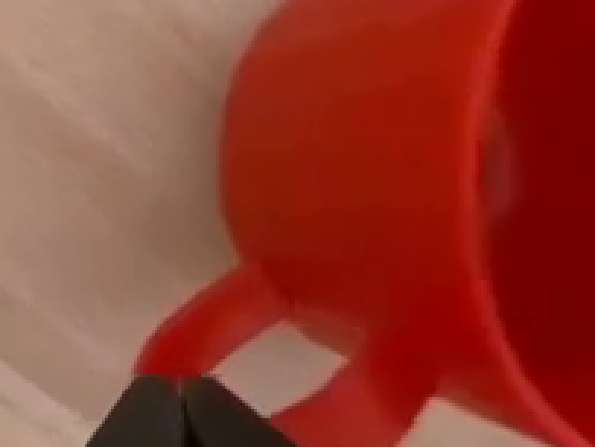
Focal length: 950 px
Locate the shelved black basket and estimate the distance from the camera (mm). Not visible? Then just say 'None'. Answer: None
